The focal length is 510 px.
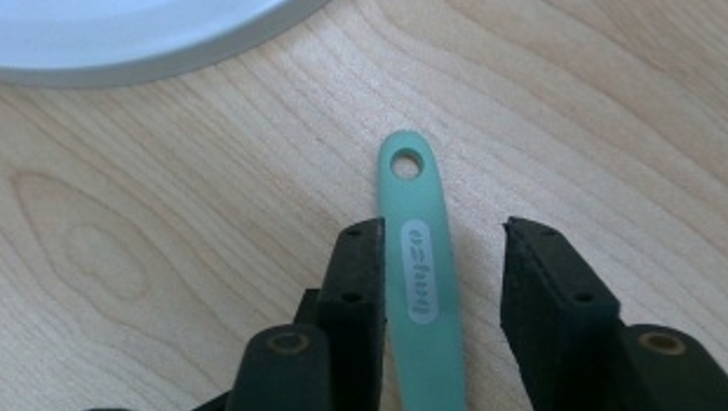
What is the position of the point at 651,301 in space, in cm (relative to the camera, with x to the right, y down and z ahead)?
(7.4, 2.5, 12.4)

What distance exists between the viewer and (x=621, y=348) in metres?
0.07

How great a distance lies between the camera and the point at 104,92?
0.449 ft

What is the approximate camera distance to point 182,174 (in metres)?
0.13

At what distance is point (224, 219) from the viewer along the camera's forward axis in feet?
0.43

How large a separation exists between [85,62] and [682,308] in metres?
0.16

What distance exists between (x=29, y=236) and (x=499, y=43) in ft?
0.42

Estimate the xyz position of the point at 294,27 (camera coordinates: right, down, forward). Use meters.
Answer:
(-0.018, -0.046, 0.136)

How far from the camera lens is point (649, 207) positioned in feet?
0.41

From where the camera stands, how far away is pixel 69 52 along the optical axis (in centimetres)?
12.7

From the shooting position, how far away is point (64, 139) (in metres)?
0.14

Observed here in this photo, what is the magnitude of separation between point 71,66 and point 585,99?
0.13m

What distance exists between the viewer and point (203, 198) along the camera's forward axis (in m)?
0.13

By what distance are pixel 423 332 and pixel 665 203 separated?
71 millimetres

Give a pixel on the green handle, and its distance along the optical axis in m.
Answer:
(426, 334), 0.123 m
